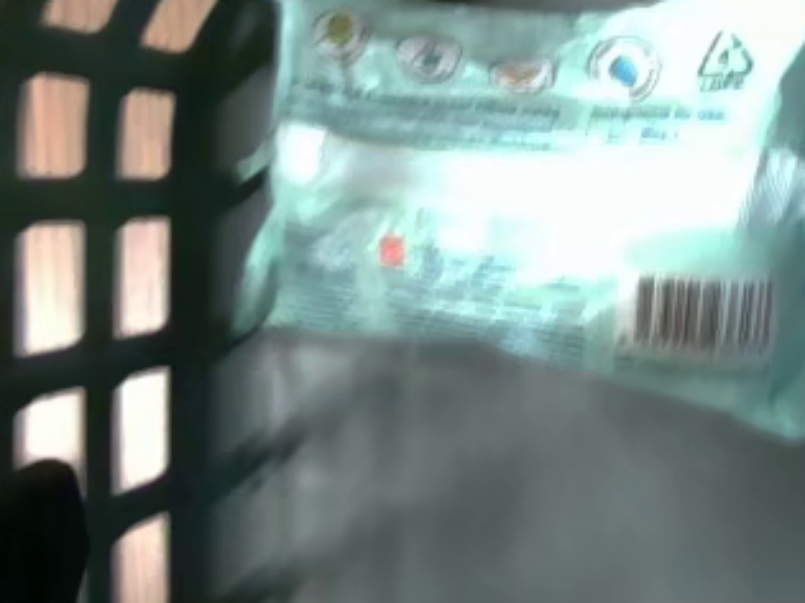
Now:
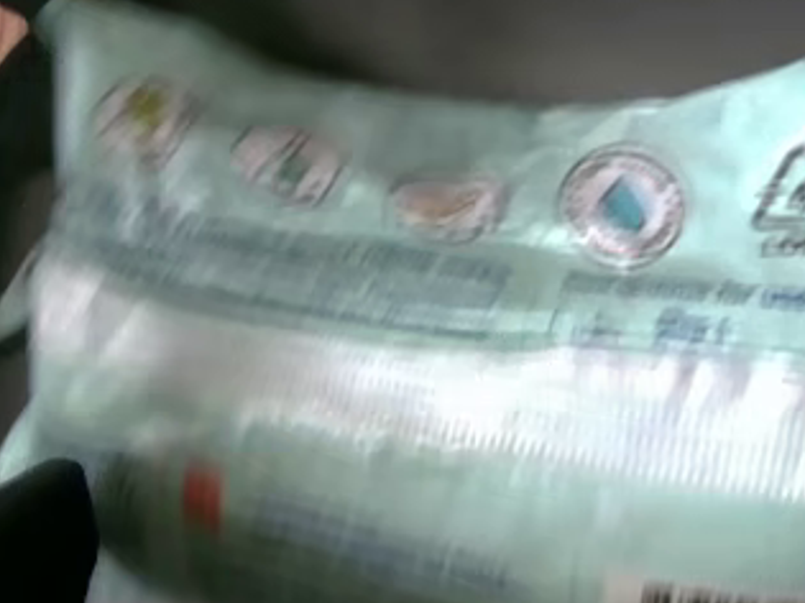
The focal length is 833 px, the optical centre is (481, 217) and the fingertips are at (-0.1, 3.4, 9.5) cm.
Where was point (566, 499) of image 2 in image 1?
[594, 235]
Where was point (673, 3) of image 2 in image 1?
out of view
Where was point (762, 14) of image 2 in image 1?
out of view
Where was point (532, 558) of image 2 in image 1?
[578, 268]
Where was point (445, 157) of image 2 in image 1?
[520, 46]
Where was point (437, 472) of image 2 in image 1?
[523, 226]
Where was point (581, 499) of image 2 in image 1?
[602, 234]
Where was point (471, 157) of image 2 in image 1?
[535, 45]
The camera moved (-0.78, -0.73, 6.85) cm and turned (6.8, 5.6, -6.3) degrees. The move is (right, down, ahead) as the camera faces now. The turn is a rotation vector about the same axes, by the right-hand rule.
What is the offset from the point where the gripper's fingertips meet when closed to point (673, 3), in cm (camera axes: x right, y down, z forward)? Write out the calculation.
Match in image 1: out of view, so can't triangulate
Depth ~ 10.5 cm
Right of the camera = (x - centre x) * depth / focal length = (673 - 481) * 10.5 / 833 = 2.4 cm
Down from the camera = (y - centre y) * depth / focal length = (3 - 217) * 10.5 / 833 = -2.7 cm
Offset = (right, down, depth) - fingertips = (2.4, -2.7, 10.5) - (-0.1, 3.4, 9.5) = (2.5, -6.1, 1.0) cm
Is that point where the fingertips would close? no
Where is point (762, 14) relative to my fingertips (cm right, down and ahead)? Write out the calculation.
Match in image 1: out of view, so can't triangulate
Depth ~ 10.2 cm
Right of the camera = (x - centre x) * depth / focal length = (762 - 481) * 10.2 / 833 = 3.4 cm
Down from the camera = (y - centre y) * depth / focal length = (14 - 217) * 10.2 / 833 = -2.5 cm
Offset = (right, down, depth) - fingertips = (3.4, -2.5, 10.2) - (-0.1, 3.4, 9.5) = (3.5, -5.9, 0.7) cm
Is that point where the fingertips would close? no
